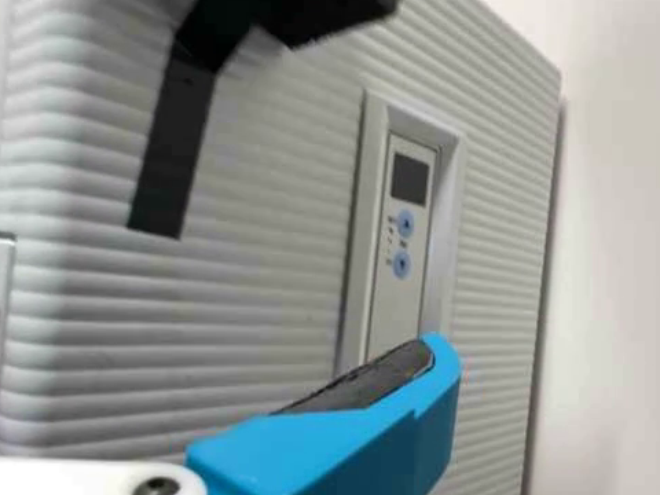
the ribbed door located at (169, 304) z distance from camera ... 15.5 cm
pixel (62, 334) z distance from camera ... 14.1 cm
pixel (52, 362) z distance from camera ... 14.0 cm
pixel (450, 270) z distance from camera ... 21.5 cm
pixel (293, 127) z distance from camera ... 17.6 cm
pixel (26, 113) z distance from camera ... 14.2 cm
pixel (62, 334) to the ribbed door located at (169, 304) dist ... 2.5 cm
